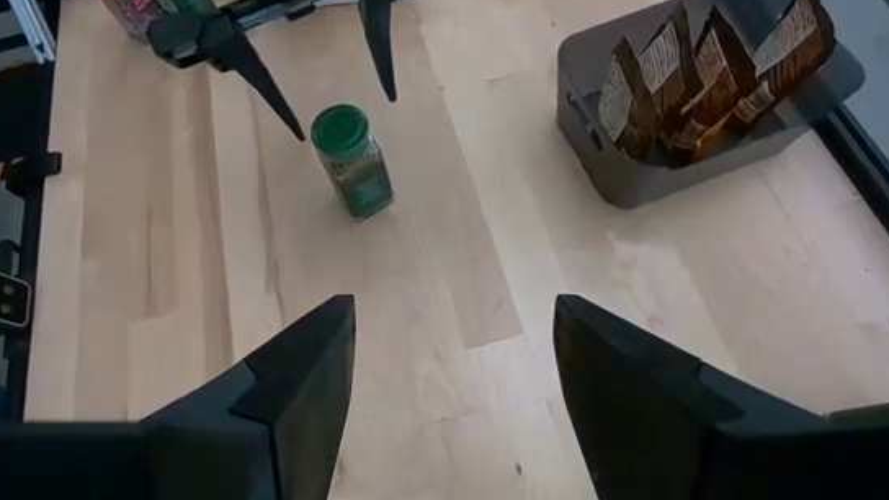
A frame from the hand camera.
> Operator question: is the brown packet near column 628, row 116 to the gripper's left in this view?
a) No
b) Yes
a
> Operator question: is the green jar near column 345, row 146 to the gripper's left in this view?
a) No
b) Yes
b
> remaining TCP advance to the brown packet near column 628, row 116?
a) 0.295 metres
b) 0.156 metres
a
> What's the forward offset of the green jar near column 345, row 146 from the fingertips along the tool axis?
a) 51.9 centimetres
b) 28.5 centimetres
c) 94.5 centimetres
b
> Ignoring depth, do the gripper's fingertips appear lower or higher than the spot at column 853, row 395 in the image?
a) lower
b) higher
b
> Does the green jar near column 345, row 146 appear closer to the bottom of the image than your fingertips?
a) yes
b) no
b
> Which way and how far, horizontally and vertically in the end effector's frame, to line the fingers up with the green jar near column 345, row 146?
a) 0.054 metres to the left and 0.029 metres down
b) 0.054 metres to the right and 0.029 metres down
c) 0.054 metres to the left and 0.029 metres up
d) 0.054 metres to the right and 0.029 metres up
a
